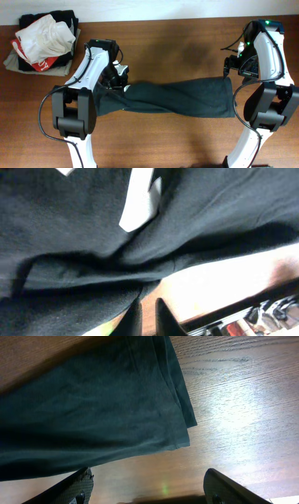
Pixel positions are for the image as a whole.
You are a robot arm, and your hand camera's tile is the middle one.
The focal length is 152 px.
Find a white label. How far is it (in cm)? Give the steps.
Pixel: (139, 200)
Endpoints: (126, 196), (158, 204)
Size in the image = sqrt((158 - 126)**2 + (204 - 196)**2) = 33 px
Real size ~ 2.8 cm
Depth = focal length * real size / size in the image = 152 * 2.8 / 33 = 12.9 cm
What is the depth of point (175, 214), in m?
0.136
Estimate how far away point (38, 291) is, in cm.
15.7
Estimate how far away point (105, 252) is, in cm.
15.3
